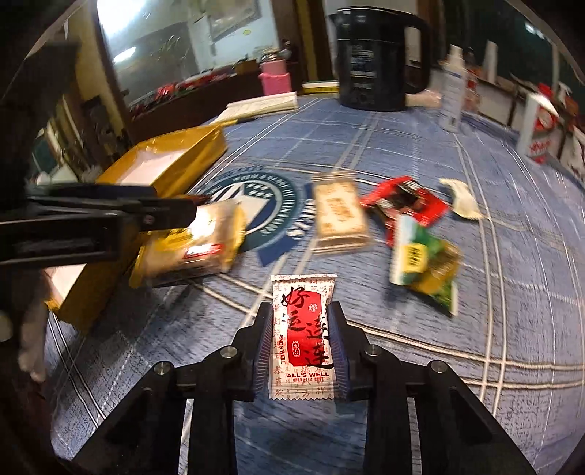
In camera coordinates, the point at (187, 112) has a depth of 1.003 m.
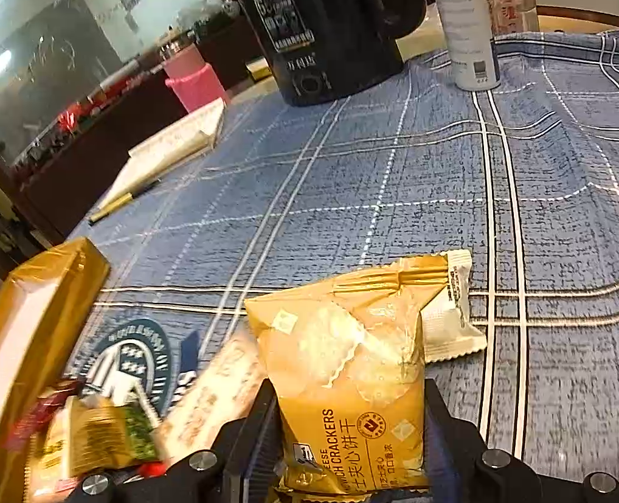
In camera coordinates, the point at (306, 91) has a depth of 0.396 m.
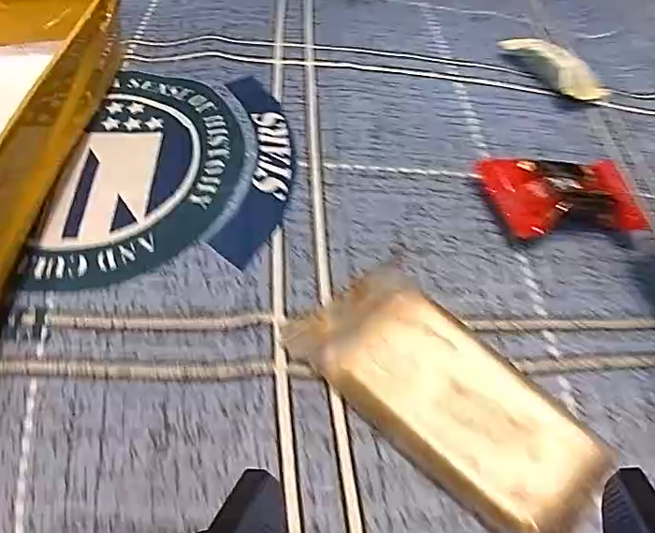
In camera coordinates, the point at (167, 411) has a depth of 0.145 m.
